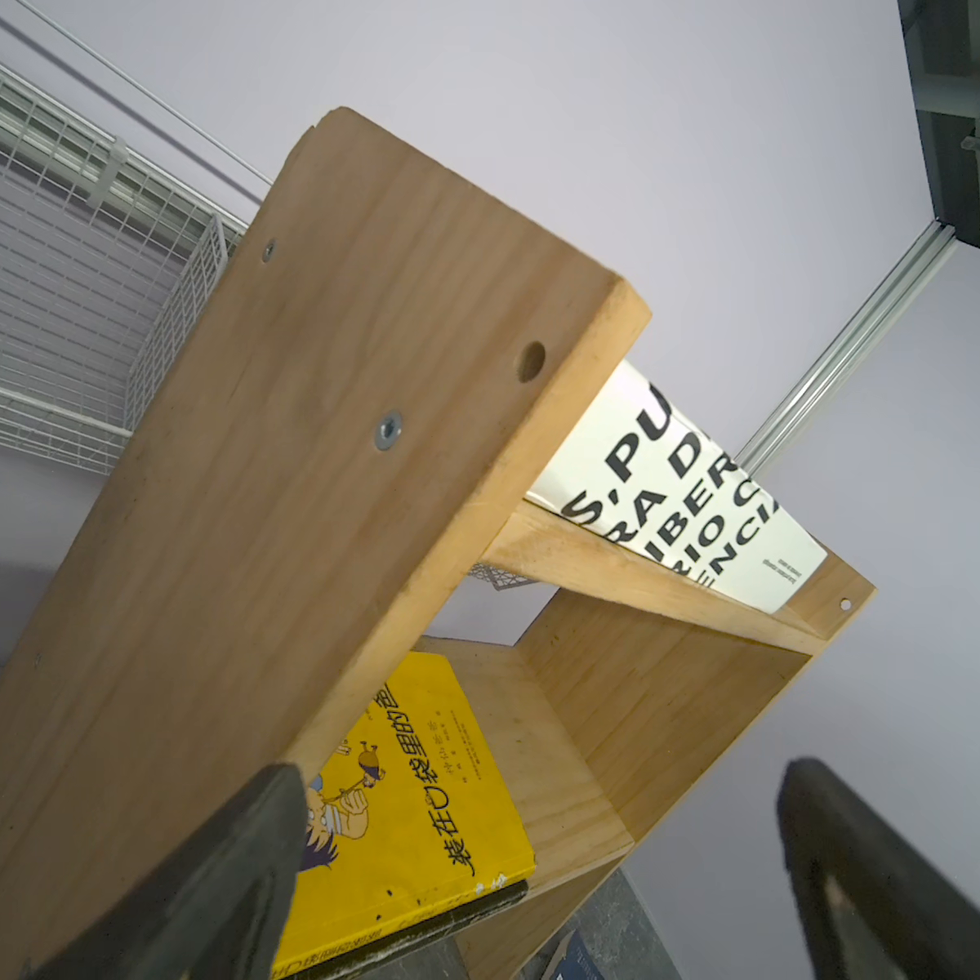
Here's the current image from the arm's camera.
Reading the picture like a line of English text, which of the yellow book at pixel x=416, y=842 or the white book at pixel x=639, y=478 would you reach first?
the yellow book

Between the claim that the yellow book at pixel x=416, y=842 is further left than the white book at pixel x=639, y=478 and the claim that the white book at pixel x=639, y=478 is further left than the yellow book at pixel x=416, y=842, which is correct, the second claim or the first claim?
the first claim

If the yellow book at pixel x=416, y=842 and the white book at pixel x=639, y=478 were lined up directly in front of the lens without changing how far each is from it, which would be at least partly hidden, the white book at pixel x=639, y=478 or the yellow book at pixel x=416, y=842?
the yellow book

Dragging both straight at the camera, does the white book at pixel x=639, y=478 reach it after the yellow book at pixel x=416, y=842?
no

